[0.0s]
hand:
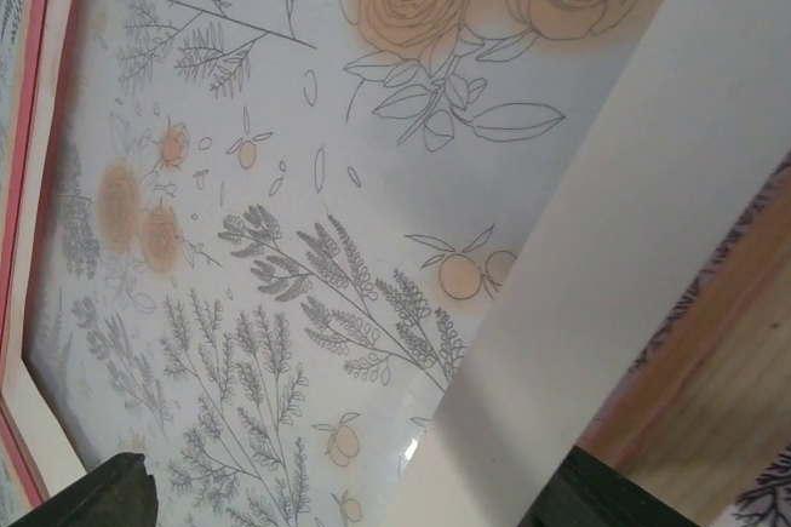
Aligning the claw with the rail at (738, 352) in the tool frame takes 6.1 cm right and 3.1 cm up.
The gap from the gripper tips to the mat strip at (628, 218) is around 6.6 cm.
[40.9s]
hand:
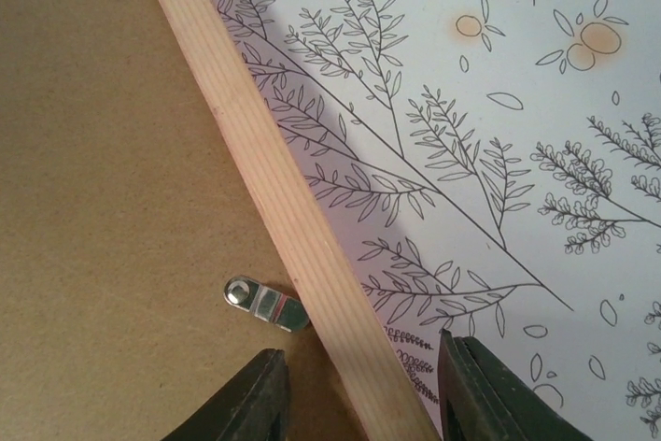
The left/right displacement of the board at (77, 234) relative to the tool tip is 8.4 cm left.
